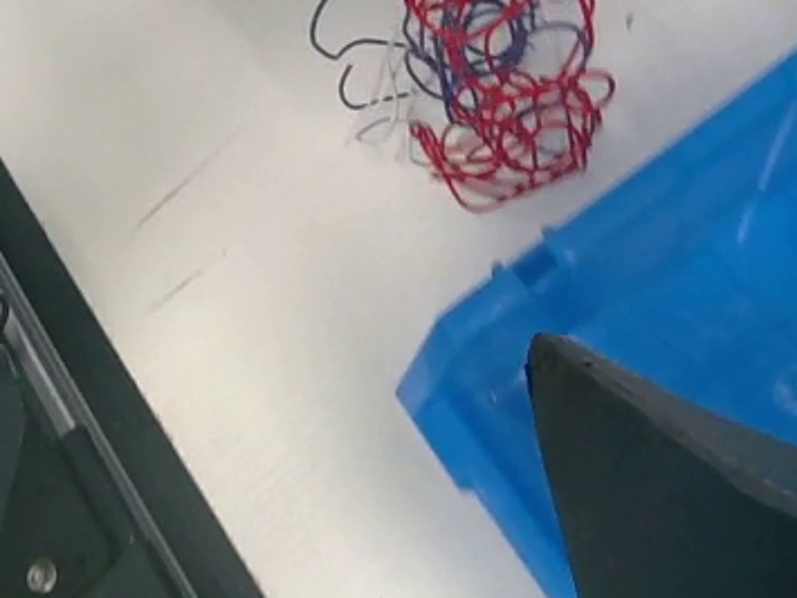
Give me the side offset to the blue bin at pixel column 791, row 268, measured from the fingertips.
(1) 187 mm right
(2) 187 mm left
(1)
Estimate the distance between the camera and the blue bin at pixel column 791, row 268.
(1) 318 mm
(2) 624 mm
(1)
